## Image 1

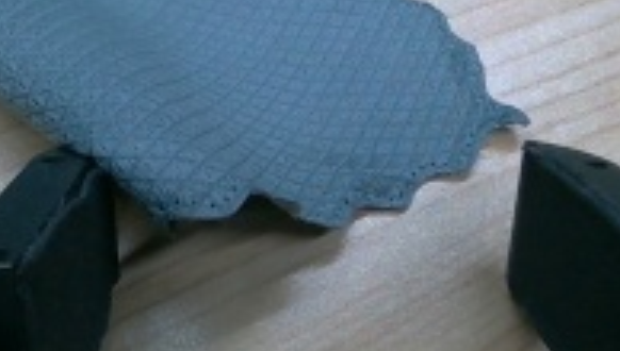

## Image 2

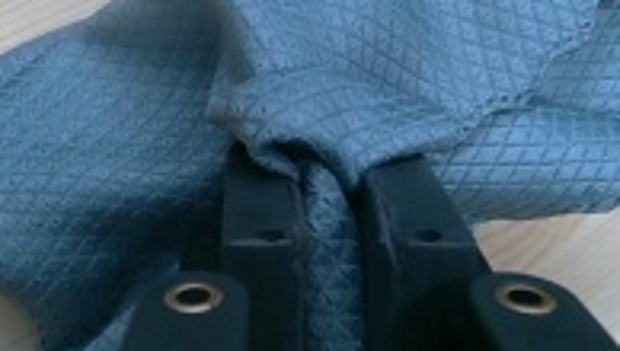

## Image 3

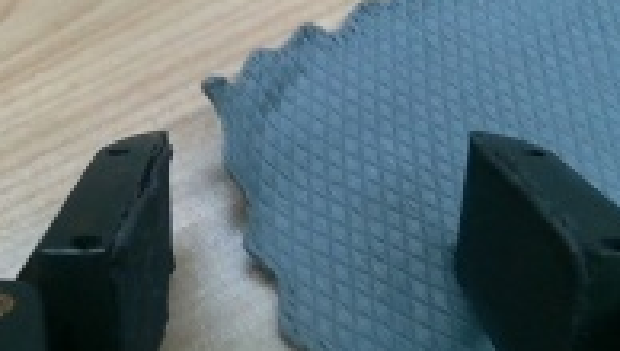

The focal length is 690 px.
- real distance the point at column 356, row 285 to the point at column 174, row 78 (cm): 5.0
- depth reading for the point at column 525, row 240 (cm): 8.0
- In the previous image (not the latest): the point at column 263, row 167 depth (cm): 9.2
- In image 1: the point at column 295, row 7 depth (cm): 11.3
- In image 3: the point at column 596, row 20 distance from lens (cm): 13.7
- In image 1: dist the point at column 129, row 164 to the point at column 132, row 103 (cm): 1.0
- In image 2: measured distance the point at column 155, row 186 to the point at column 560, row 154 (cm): 6.0
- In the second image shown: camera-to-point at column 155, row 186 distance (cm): 9.5
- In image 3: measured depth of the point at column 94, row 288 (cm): 6.8
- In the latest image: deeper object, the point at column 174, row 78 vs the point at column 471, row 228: point at column 174, row 78
